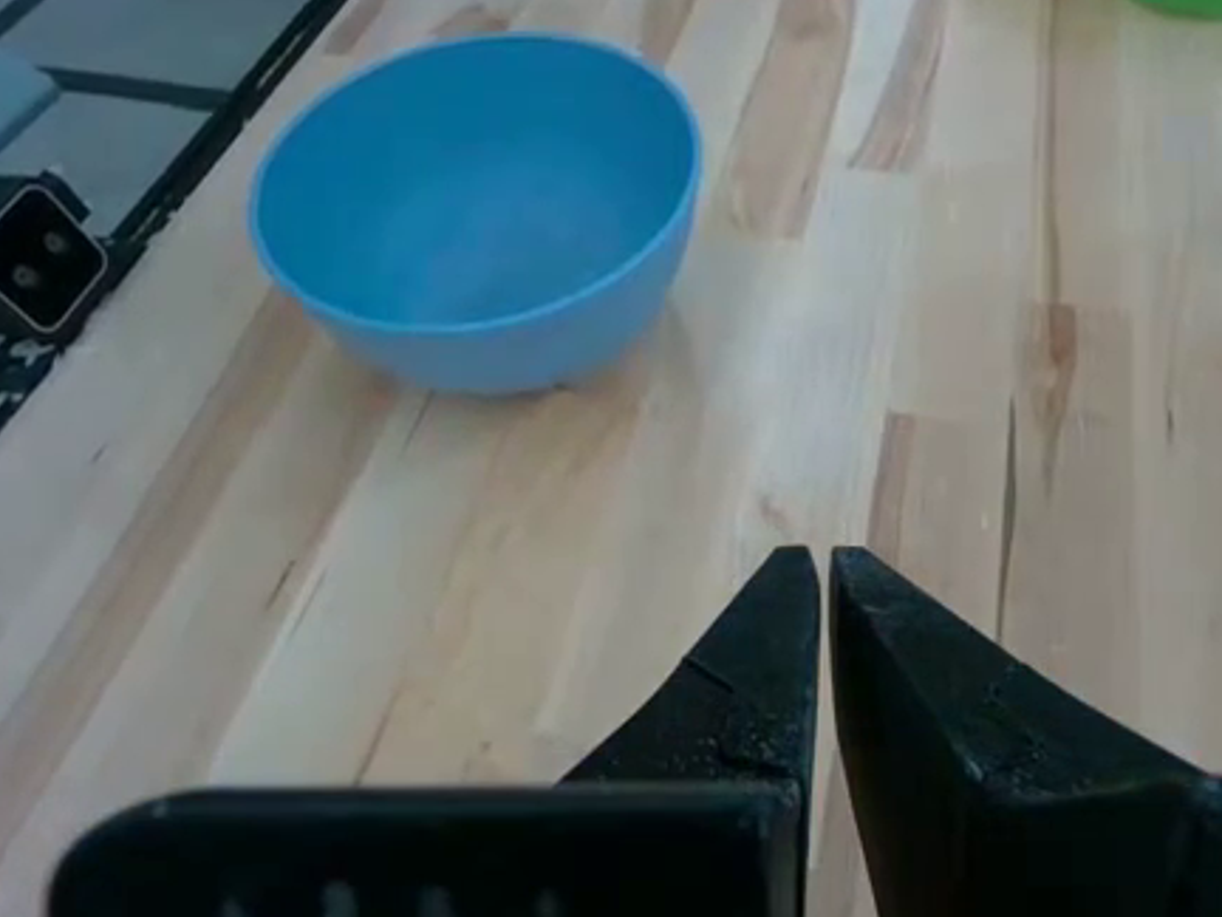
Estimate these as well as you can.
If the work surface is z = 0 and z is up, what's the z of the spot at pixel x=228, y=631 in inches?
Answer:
0.0 in.
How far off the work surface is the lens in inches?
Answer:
10.5 in.
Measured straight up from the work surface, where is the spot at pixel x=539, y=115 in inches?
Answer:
1.8 in.
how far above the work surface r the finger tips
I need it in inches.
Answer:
6.6 in.
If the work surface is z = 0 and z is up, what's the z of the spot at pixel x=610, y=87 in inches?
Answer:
2.4 in.
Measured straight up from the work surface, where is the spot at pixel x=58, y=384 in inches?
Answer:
0.0 in.
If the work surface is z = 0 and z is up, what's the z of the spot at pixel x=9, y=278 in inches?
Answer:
1.5 in.
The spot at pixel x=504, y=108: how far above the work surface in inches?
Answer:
1.9 in.
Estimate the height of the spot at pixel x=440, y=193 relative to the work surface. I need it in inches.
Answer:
1.0 in.
